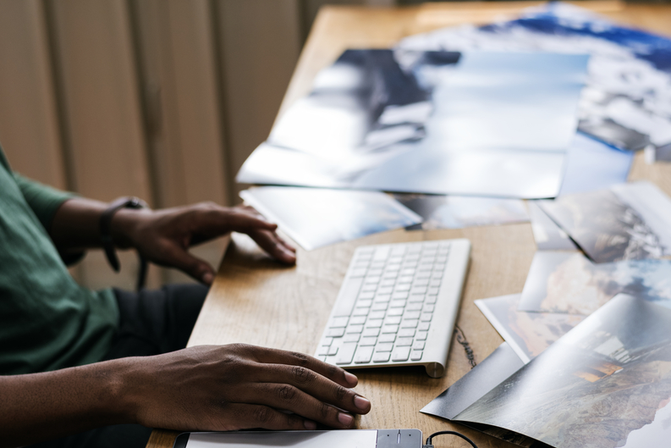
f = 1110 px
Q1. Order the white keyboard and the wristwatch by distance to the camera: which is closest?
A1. white keyboard

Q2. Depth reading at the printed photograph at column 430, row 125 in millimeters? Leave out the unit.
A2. 1240

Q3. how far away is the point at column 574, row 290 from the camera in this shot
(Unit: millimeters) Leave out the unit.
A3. 957

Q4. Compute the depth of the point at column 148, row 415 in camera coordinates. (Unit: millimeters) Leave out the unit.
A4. 853

